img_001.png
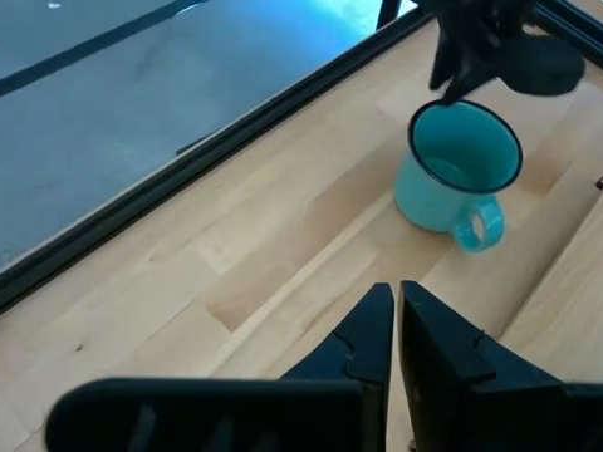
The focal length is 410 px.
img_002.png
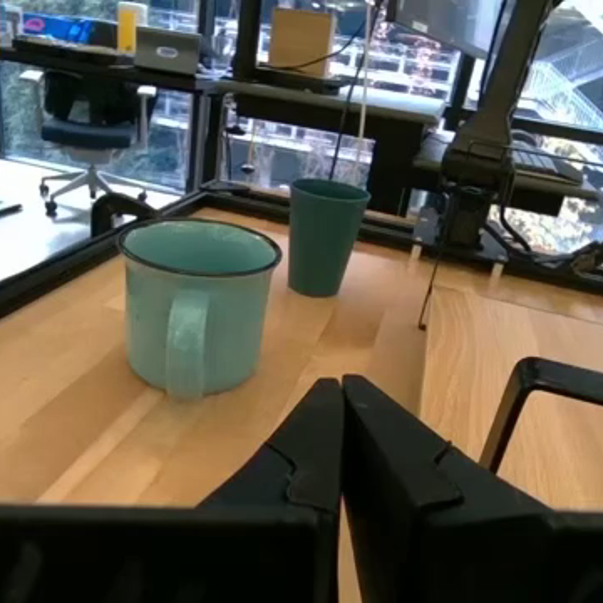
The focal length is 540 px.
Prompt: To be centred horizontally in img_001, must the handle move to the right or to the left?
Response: Left

